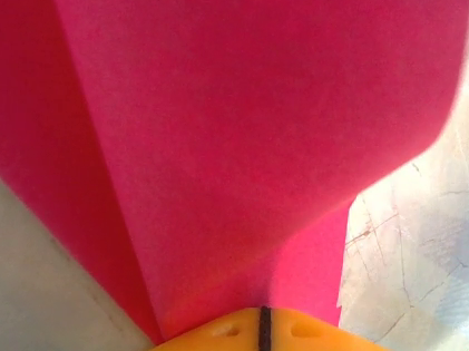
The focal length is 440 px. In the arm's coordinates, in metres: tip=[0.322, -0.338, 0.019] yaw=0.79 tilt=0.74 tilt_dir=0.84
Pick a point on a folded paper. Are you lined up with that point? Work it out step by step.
Folded paper: at (245, 100)
Going straight down, the gripper lands at: (256, 326)
Offset right in the picture ≈ -0.003 m
Offset up in the picture ≈ 0.050 m
Picture right, in the arm's axes = (cos(yaw), sin(yaw)) = (cos(0.79), sin(0.79)) = (0.704, 0.710)
Picture up, in the arm's axes = (-sin(yaw), cos(yaw)) = (-0.710, 0.704)
Move = offset right × picture right + offset up × picture up = -0.003 × (0.704, 0.710) + 0.050 × (-0.710, 0.704) = (-0.038, 0.033) m
New position = tip + move = (0.322, -0.338) + (-0.038, 0.033) = (0.284, -0.305) m
Length of the move = √((-0.038)² + 0.033²) = 0.050 m
Lined up (within 0.02 m)? 0.050 ≥ 0.02, so no
